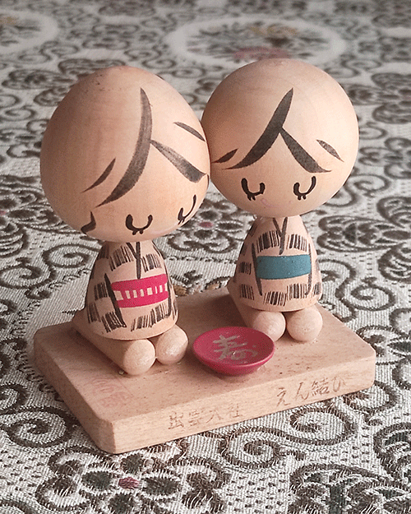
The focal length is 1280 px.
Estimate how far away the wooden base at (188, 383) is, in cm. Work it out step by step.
Endpoints: (61, 398), (357, 334)
Real size ~ 7.1 cm
Size in the image = sqrt((357 - 61)**2 + (398 - 334)**2) = 303 px
Distance from the camera = focal length * real size / size in the image = 1280 * 7.1 / 303 = 30.0 cm
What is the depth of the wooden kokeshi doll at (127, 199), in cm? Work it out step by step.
Endpoints: (105, 68), (171, 364)
Real size ~ 6.6 cm
Size in the image = sqrt((171 - 105)**2 + (364 - 68)**2) = 303 px
Distance from the camera = focal length * real size / size in the image = 1280 * 6.6 / 303 = 27.9 cm
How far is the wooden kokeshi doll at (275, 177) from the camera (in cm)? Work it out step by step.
Endpoints: (268, 58), (314, 340)
Real size ~ 6.4 cm
Size in the image = sqrt((314 - 268)**2 + (340 - 58)**2) = 286 px
Distance from the camera = focal length * real size / size in the image = 1280 * 6.4 / 286 = 28.6 cm
